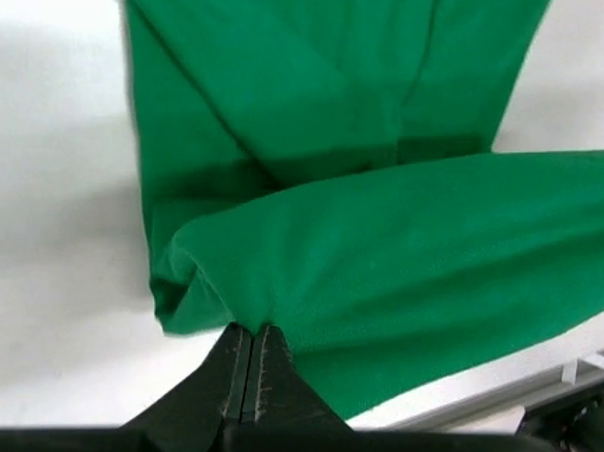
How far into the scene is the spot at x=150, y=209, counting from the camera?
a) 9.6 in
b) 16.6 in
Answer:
a) 9.6 in
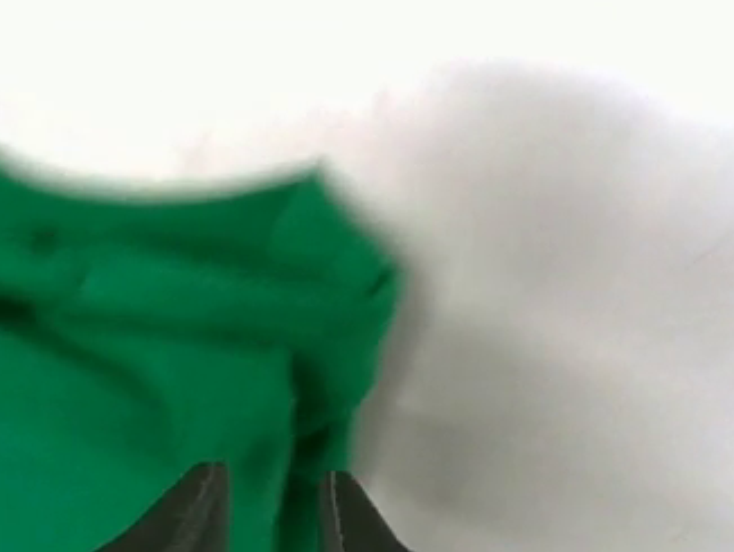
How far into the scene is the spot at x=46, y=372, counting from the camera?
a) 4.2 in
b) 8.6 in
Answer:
b) 8.6 in
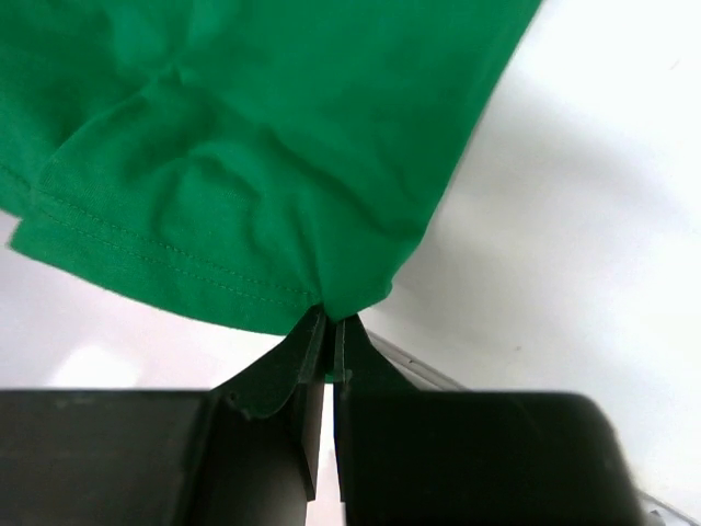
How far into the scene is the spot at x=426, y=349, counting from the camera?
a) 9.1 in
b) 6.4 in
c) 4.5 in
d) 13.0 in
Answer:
a) 9.1 in
